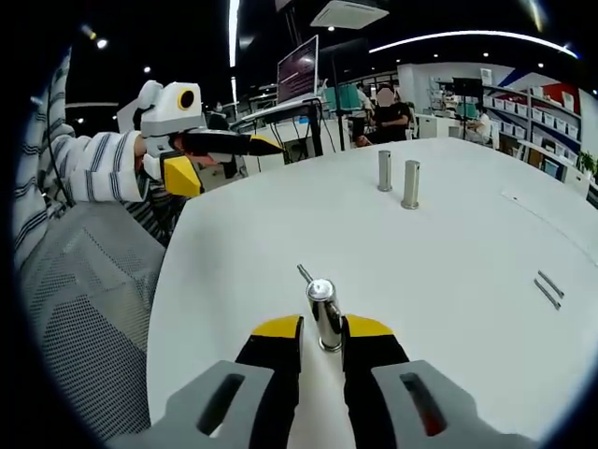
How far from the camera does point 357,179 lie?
36.3 cm

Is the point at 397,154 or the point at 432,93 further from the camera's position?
the point at 432,93

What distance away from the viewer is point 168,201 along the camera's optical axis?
2.044 feet

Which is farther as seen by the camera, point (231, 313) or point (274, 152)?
point (274, 152)

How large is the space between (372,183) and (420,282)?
22.7cm

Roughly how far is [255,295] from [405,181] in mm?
225

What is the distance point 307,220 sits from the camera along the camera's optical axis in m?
0.26

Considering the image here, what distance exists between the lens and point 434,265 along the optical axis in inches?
6.33

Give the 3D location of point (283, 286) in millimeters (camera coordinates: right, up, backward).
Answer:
(-26, -52, -173)

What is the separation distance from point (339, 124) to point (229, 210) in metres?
1.71

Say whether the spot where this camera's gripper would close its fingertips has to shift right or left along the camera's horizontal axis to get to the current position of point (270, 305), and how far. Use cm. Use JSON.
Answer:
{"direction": "left", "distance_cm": 4.0}

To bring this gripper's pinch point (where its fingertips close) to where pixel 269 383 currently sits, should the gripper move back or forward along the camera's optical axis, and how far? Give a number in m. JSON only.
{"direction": "back", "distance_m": 0.077}

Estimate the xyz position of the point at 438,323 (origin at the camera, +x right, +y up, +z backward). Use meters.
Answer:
(0.094, -0.070, -0.113)

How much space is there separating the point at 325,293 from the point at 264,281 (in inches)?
4.35

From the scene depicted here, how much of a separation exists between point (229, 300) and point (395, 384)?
16.1 cm

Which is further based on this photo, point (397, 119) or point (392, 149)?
point (397, 119)

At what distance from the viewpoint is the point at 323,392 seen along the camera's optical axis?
9.1cm

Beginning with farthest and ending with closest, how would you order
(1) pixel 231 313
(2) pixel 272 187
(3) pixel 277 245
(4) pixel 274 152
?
(2) pixel 272 187
(4) pixel 274 152
(3) pixel 277 245
(1) pixel 231 313

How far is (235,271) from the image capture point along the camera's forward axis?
198mm

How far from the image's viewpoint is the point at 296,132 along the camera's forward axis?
176.5 centimetres

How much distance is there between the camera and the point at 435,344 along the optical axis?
0.329 feet

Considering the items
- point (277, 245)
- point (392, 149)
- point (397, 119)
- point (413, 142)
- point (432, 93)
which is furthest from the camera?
point (432, 93)

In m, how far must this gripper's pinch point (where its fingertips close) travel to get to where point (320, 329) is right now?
0.02

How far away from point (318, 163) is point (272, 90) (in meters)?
5.51

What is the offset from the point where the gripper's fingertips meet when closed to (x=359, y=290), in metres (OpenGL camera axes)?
(0.035, 0.010, -0.032)

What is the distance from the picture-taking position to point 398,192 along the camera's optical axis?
0.971 ft

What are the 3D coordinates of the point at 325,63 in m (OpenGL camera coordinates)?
(0.121, 1.513, -1.336)
